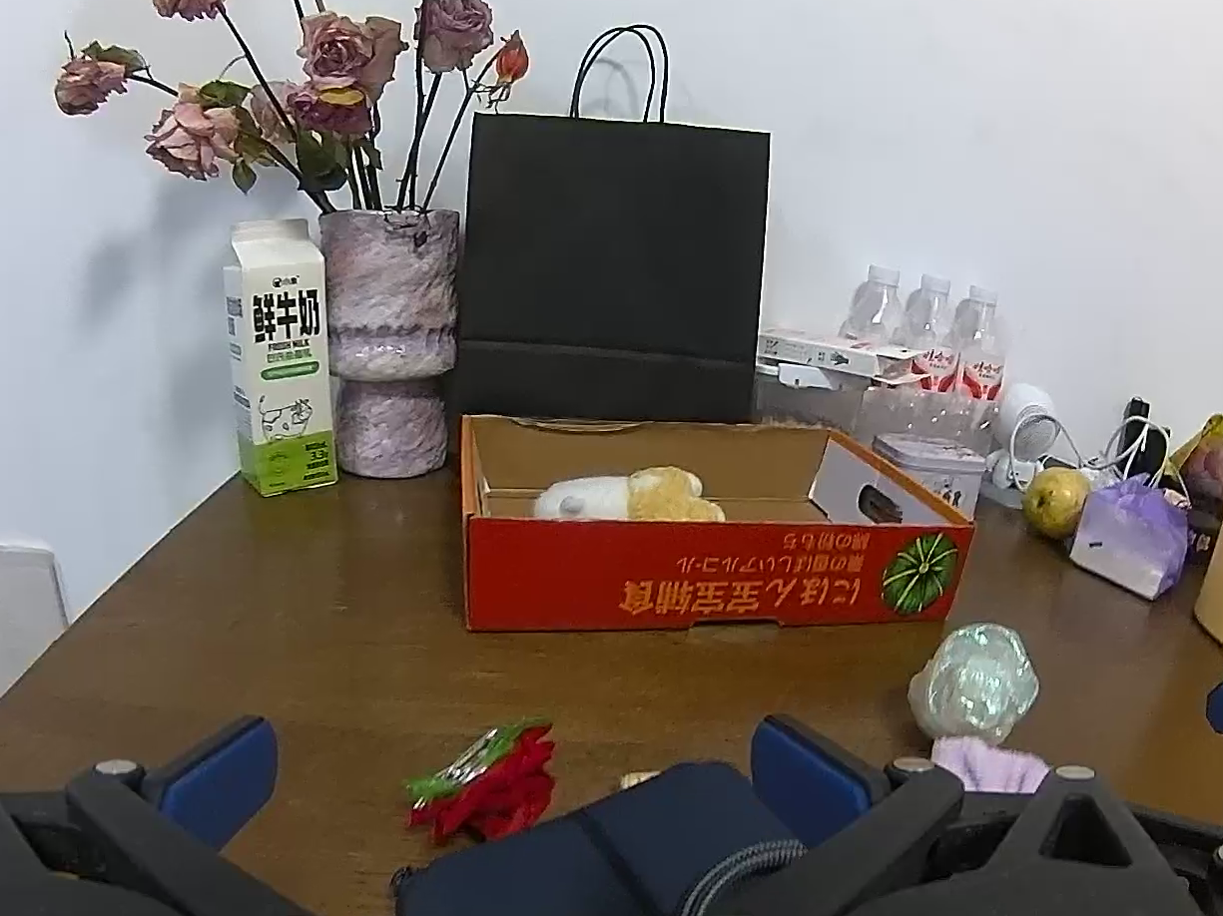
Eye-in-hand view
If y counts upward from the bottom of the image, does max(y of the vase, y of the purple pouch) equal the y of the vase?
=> Yes
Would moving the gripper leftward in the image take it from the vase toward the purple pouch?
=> No
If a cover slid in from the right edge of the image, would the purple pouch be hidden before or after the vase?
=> Before
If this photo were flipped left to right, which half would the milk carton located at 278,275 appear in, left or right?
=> Right
